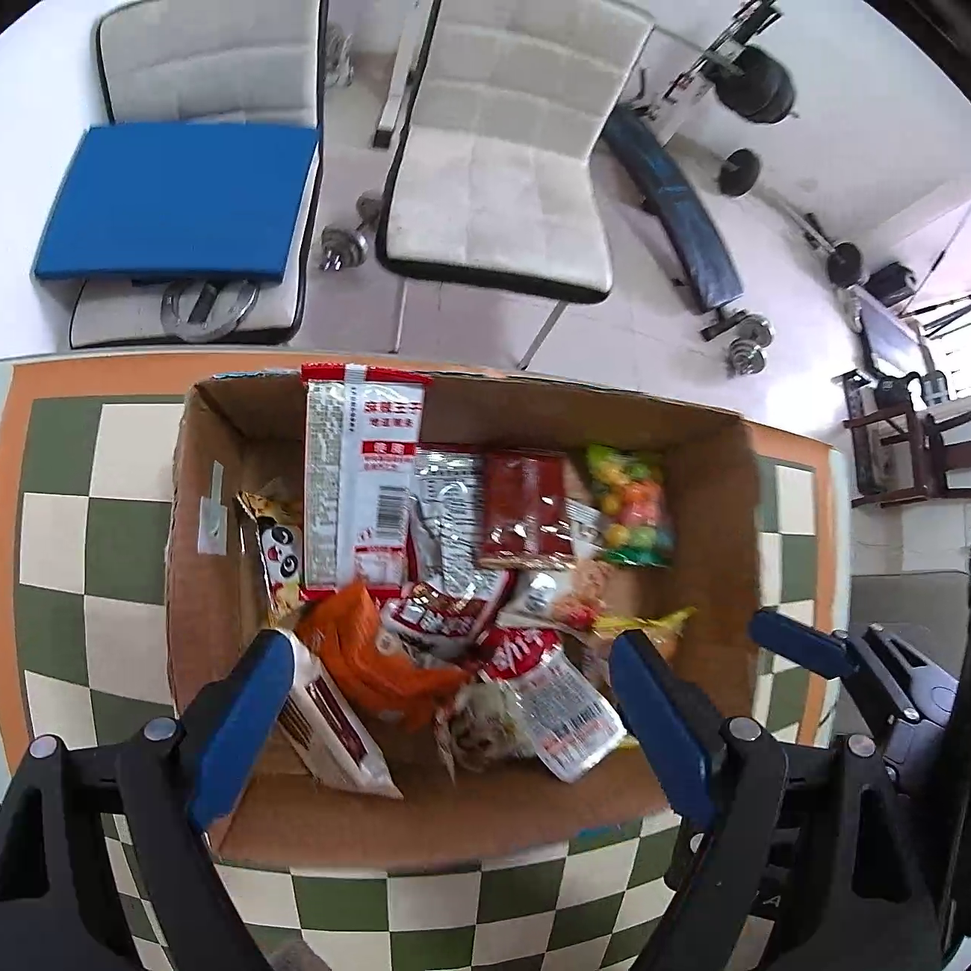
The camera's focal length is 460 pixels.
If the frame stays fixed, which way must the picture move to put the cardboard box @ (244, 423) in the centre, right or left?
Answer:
right
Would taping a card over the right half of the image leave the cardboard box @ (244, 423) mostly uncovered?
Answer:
yes
